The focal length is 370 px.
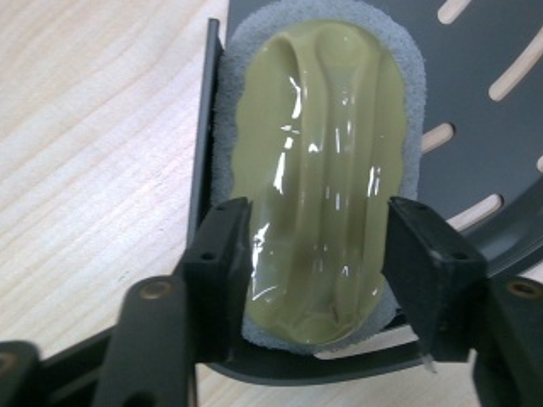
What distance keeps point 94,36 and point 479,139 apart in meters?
0.17

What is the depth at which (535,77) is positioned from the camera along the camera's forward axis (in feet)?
0.52

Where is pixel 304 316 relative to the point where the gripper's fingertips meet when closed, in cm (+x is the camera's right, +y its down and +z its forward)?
(-0.2, 3.2, 1.6)

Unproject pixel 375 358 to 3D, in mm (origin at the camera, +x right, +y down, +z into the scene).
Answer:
(40, 60, 140)

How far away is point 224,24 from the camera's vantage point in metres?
0.15

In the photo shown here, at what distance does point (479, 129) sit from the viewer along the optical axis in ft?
0.53

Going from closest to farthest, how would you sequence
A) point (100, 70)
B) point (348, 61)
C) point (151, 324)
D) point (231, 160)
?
point (151, 324), point (348, 61), point (231, 160), point (100, 70)

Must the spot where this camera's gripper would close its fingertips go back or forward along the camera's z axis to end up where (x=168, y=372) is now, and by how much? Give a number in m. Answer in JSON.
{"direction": "back", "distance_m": 0.061}

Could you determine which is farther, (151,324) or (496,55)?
(496,55)

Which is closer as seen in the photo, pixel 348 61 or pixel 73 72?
pixel 348 61

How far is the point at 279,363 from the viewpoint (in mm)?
140

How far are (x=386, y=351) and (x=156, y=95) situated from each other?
5.52 inches

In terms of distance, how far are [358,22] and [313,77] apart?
0.05 meters

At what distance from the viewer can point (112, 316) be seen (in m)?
0.17

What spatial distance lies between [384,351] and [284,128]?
0.10m

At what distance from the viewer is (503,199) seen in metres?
0.17

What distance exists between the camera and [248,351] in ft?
0.47

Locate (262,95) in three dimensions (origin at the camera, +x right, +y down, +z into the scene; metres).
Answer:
(-0.003, -0.037, 0.127)

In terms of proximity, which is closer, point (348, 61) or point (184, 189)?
point (348, 61)

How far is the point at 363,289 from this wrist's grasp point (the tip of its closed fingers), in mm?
32

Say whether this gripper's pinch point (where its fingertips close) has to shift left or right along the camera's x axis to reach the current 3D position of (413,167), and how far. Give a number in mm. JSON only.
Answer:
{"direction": "right", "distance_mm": 40}

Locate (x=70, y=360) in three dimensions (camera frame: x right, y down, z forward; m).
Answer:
(-0.034, 0.026, 0.062)

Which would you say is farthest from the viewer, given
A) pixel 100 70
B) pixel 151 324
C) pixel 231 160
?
pixel 100 70

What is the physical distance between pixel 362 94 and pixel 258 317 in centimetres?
8.4

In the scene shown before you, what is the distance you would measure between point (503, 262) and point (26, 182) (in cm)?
21.8

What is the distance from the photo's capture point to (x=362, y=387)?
0.580 feet

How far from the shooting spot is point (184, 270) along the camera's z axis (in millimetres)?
74
